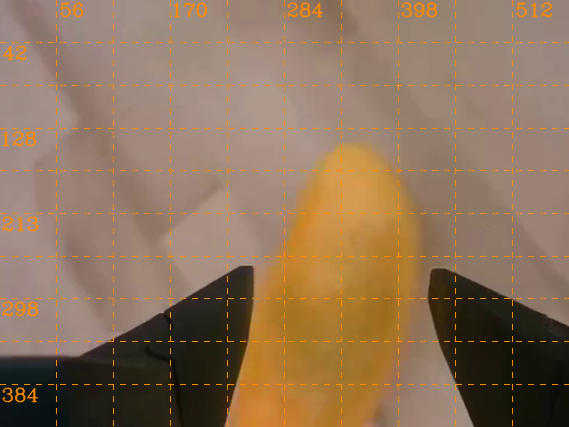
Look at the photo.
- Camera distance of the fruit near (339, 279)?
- about 14.9 centimetres
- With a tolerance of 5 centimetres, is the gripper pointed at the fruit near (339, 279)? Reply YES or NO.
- YES
